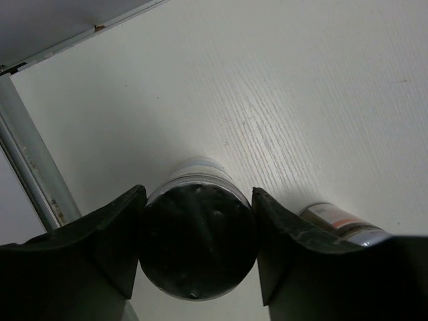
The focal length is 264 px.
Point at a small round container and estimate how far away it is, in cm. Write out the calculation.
Position in the image: (197, 251)
Edge pixels: (150, 280), (242, 194)
Apparent span = √((242 - 150)² + (280 - 194)²) = 126 px
Real span ≈ 5.6 cm
Distance = focal length × real span / apparent span = 264 × 5.6 / 126 = 11.7 cm
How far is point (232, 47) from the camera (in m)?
0.26
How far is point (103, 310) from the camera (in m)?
0.09
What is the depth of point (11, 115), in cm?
26.2
